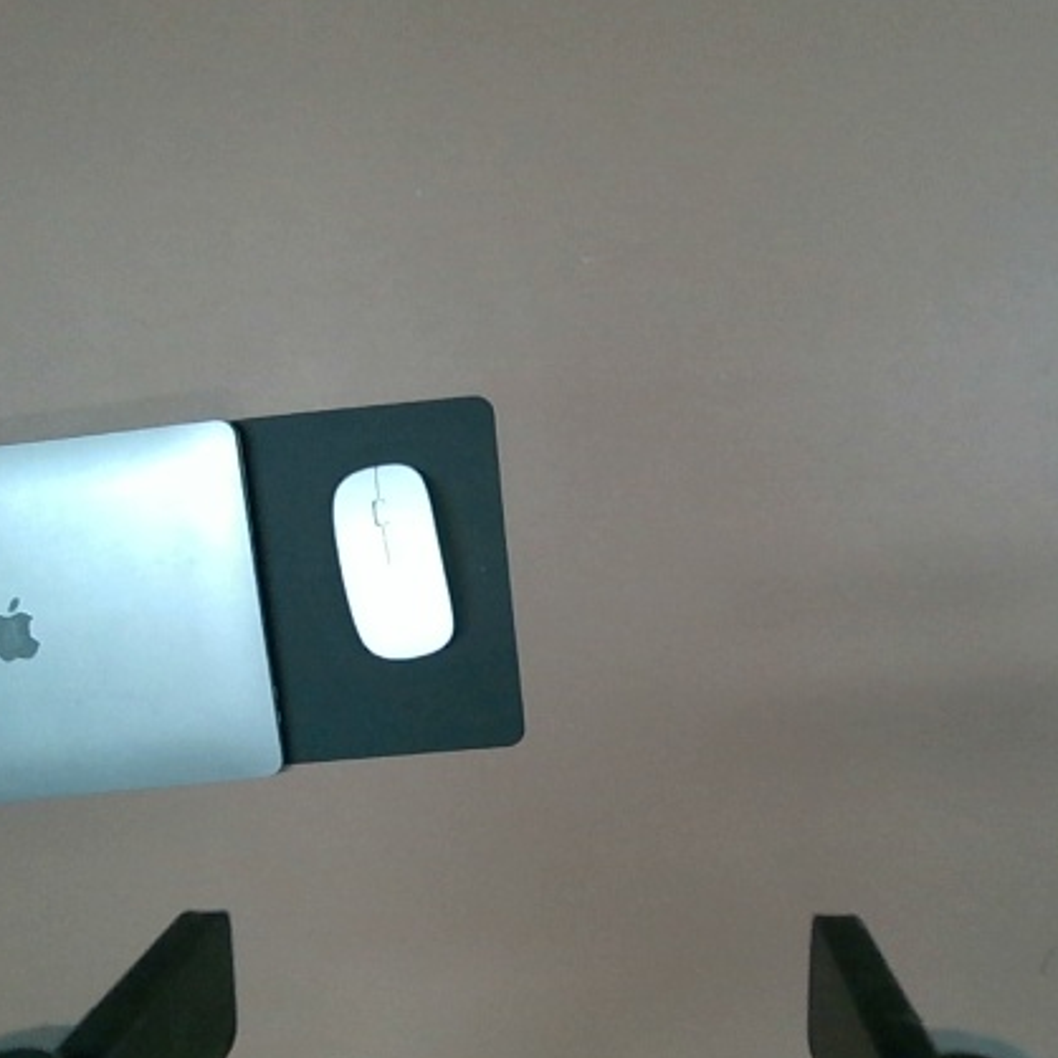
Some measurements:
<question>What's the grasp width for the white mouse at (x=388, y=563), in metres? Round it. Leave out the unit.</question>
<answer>0.06</answer>
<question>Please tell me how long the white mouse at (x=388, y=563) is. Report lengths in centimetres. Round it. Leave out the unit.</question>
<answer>11</answer>
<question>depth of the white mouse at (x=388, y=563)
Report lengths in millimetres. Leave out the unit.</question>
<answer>568</answer>
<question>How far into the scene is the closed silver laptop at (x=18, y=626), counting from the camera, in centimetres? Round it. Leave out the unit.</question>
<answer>58</answer>
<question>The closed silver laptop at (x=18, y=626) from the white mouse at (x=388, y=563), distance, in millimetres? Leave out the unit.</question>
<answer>226</answer>
